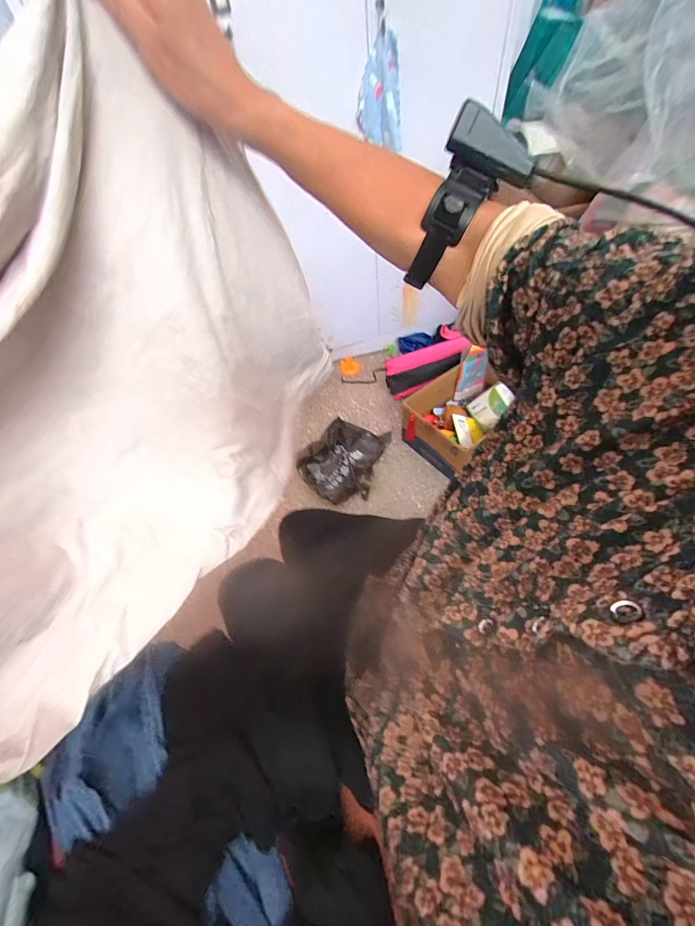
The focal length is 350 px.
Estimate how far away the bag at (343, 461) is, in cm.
128.4
